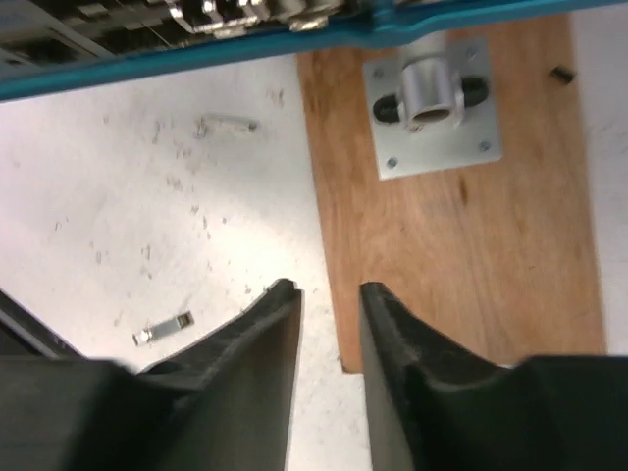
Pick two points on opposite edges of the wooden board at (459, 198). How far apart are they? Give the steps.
True size ≈ 22.0 cm
Opposite edges: (320, 216), (586, 182)
Size in pixels = √((586 - 320)² + (216 - 182)²) = 268 px
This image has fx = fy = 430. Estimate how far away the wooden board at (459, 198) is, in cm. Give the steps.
Depth = focal length · true size / size in pixels = 430 · 22.0 / 268 = 35.3 cm
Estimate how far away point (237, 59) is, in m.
0.101
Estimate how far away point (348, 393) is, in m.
0.406
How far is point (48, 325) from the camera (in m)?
0.476
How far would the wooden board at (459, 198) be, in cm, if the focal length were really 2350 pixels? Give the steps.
Depth = focal length · true size / size in pixels = 2350 · 22.0 / 268 = 192.9 cm
